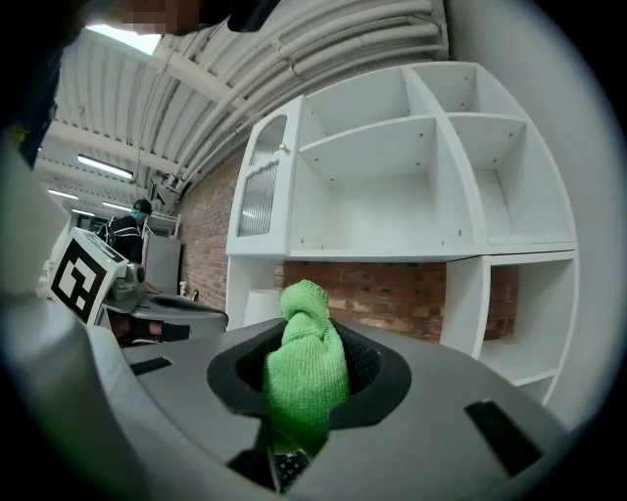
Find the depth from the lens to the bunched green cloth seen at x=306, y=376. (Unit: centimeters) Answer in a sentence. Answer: Relative to the camera, the bunched green cloth seen at x=306, y=376 sits at a depth of 5.9 cm.
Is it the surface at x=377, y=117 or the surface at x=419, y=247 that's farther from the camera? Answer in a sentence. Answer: From the camera's viewpoint, the farther of the surface at x=377, y=117 and the surface at x=419, y=247 is the surface at x=377, y=117.
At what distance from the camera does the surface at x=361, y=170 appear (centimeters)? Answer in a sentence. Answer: The camera sees the surface at x=361, y=170 at a depth of 48.5 cm.
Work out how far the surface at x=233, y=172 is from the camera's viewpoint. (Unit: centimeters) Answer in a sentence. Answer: The image puts the surface at x=233, y=172 at a depth of 128.1 cm.
